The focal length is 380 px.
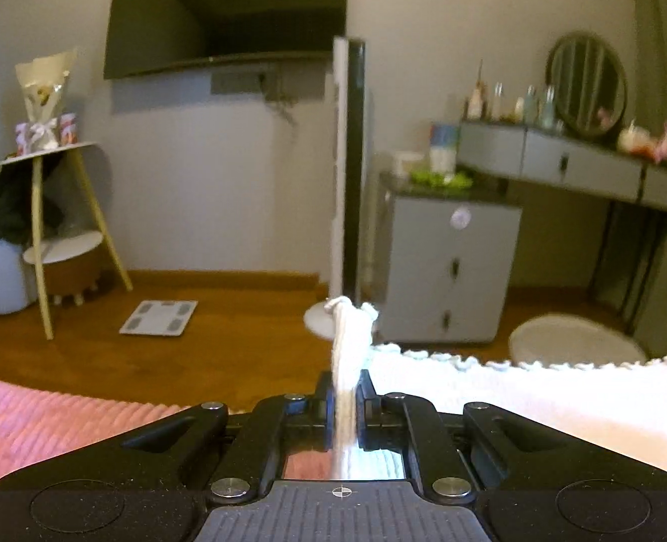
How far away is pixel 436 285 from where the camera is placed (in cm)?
110.5

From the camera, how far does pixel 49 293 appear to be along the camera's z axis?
4.201 ft

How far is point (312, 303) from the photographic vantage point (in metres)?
1.496

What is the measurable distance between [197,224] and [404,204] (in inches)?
35.63

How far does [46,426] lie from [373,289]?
1.129m

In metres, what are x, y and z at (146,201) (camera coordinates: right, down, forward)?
(-0.797, -0.304, 1.450)

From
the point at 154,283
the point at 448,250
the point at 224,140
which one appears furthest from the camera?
the point at 154,283

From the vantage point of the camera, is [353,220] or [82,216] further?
[82,216]

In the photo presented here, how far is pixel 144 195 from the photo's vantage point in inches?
56.63

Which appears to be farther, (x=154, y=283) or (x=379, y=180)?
(x=154, y=283)

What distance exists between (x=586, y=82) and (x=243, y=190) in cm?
149.1

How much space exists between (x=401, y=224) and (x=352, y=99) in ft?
1.369

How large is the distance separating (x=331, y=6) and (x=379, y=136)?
1.739 ft

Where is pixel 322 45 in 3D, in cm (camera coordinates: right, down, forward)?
(-4.2, -80.3, 116.8)

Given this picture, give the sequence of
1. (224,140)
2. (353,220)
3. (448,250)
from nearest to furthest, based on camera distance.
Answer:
1. (448,250)
2. (353,220)
3. (224,140)

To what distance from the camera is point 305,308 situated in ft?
4.790

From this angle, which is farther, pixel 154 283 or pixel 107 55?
pixel 154 283

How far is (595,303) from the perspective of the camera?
1.513m

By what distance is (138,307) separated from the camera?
1401 mm

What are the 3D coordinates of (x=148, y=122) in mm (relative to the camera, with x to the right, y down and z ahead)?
(-756, -614, 1324)

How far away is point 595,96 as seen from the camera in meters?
1.156

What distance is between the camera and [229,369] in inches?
43.58

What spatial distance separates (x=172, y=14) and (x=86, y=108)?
0.559 metres
